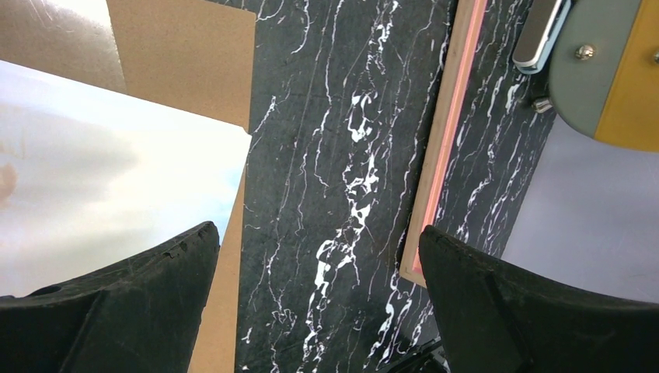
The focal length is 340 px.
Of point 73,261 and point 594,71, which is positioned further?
point 594,71

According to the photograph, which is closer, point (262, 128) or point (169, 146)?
point (169, 146)

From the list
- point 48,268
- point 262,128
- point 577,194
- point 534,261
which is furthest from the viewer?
point 534,261

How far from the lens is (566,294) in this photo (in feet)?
0.235

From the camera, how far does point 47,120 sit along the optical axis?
5.78 inches

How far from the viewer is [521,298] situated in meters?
0.073

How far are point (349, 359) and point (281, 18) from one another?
0.379 m

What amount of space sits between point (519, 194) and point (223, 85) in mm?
621

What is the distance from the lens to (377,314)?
0.419 metres

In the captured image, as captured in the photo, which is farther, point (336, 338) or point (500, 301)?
point (336, 338)

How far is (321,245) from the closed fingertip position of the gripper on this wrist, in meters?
0.159

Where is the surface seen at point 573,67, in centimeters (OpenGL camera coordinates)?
(34.1, 16.6, -45.3)

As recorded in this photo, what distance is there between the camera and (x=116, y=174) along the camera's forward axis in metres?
0.172

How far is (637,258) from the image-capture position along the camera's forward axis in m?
0.580

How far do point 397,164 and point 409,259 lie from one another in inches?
5.14

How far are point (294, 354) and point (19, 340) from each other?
0.315m

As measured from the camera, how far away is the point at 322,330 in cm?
35.0

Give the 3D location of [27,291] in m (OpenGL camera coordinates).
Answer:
(-0.146, -0.050, -0.163)

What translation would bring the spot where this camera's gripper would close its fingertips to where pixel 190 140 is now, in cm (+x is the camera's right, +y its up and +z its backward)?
(-7.4, 4.6, -4.1)

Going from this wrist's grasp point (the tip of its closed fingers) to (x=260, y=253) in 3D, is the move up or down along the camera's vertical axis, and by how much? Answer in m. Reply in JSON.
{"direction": "down", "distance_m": 0.032}

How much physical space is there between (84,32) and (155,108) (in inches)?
1.68

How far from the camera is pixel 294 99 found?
23.4 cm

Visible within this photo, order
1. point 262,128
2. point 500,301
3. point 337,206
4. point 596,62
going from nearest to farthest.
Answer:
point 500,301 → point 262,128 → point 337,206 → point 596,62

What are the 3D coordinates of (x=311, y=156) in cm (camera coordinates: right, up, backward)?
(-1.0, 2.6, -26.2)

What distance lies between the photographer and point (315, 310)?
1.088ft

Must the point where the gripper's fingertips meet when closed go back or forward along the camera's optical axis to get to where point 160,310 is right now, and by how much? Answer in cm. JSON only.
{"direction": "back", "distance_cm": 5.3}

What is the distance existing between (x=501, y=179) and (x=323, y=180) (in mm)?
396
